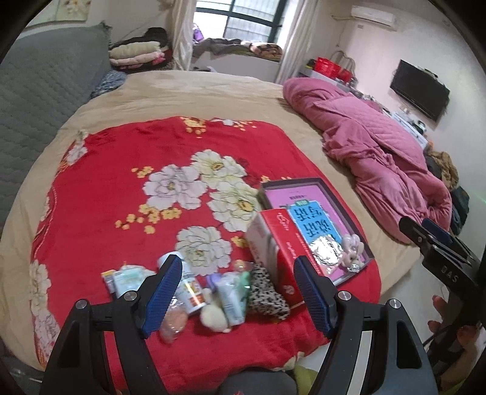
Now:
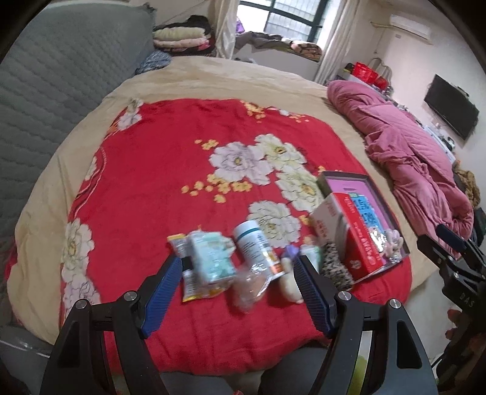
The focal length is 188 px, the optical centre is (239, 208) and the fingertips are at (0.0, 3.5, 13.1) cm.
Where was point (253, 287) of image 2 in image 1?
[171, 320]
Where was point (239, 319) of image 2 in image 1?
[168, 347]
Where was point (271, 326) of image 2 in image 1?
[198, 354]
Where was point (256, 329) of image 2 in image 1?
[184, 356]
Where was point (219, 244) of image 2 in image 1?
[137, 280]
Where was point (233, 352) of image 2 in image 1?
[166, 376]
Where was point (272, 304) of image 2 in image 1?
[198, 333]
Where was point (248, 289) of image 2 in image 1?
[165, 322]
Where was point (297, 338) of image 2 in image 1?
[225, 366]
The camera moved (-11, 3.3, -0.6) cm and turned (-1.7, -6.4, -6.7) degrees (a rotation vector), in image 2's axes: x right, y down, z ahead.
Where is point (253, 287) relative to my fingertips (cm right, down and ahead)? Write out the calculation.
Match in image 1: (171, 320)
Lens distortion: too large to triangulate
Estimated depth ≈ 24.1 cm
Right of the camera ≈ 1.9 cm
Down from the camera ≈ 10.9 cm
From the fingertips = (right, down, depth) - fingertips = (1.9, 10.9, 24.1) - (0.0, 3.5, 13.1) = (1.9, 7.4, 11.0) cm
Between the fingers? no
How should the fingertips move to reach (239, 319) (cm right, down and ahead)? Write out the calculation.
Match in image 1: (168, 347)
Lens distortion: too large to triangulate
Estimated depth ≈ 24.3 cm
Right of the camera ≈ 0.0 cm
Down from the camera ≈ 16.4 cm
From the fingertips = (right, down, depth) - fingertips = (0.0, 16.4, 24.3) - (0.0, 3.5, 13.1) = (0.0, 12.9, 11.2) cm
Between the fingers? no
